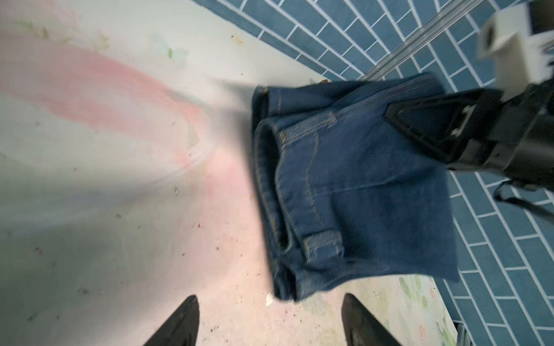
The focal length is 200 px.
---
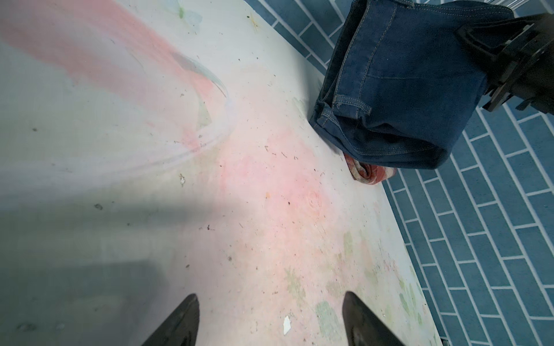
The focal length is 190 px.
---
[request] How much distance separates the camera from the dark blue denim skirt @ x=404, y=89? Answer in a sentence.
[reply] Seen from the camera, the dark blue denim skirt @ x=404, y=89 lies at a depth of 29.6cm.
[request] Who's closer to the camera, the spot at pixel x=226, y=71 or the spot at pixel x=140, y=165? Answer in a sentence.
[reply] The spot at pixel x=226, y=71 and the spot at pixel x=140, y=165 differ in depth, and the closer of them is the spot at pixel x=140, y=165.
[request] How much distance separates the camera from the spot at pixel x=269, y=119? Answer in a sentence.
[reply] From the viewpoint of this photo, the spot at pixel x=269, y=119 is 24.7cm away.
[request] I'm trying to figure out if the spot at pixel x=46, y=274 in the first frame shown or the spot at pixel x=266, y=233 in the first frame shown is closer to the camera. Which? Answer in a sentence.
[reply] When the spot at pixel x=46, y=274 in the first frame shown and the spot at pixel x=266, y=233 in the first frame shown are compared by distance to the camera, the closer is the spot at pixel x=46, y=274 in the first frame shown.
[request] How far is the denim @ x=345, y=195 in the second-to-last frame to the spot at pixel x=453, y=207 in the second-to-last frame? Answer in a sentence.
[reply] Between the denim @ x=345, y=195 in the second-to-last frame and the spot at pixel x=453, y=207 in the second-to-last frame, the distance is 53.3cm.
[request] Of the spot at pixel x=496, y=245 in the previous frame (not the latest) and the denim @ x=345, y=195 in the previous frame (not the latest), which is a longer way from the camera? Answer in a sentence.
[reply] For the spot at pixel x=496, y=245 in the previous frame (not the latest) versus the denim @ x=345, y=195 in the previous frame (not the latest), the deeper object is the spot at pixel x=496, y=245 in the previous frame (not the latest).
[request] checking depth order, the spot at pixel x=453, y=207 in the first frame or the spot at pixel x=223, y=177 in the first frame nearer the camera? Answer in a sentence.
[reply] Of the spot at pixel x=223, y=177 in the first frame and the spot at pixel x=453, y=207 in the first frame, the one nearer the lens is the spot at pixel x=223, y=177 in the first frame.
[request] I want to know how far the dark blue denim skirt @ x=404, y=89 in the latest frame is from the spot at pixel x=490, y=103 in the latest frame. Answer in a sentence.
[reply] A straight line from the dark blue denim skirt @ x=404, y=89 in the latest frame to the spot at pixel x=490, y=103 in the latest frame would be 10.9cm long.
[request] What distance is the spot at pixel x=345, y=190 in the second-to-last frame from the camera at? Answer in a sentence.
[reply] Along the camera's viewing axis, the spot at pixel x=345, y=190 in the second-to-last frame is 23.0cm out.
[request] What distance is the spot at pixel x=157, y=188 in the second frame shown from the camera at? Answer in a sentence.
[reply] The distance between the camera and the spot at pixel x=157, y=188 in the second frame shown comes out to 12.4cm.
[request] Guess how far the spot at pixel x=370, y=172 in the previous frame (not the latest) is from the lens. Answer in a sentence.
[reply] The depth of the spot at pixel x=370, y=172 in the previous frame (not the latest) is 22.5cm.
